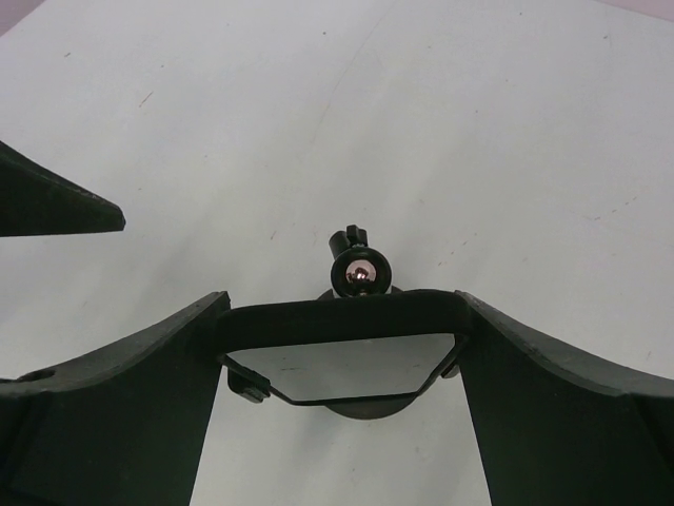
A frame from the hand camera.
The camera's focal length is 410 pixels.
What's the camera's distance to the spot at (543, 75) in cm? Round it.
The image puts the spot at (543, 75) at a depth of 46cm.

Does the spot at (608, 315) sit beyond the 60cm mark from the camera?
No.

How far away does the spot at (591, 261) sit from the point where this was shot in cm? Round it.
The distance from the camera to the spot at (591, 261) comes out to 36cm.

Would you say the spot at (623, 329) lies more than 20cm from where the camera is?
Yes.

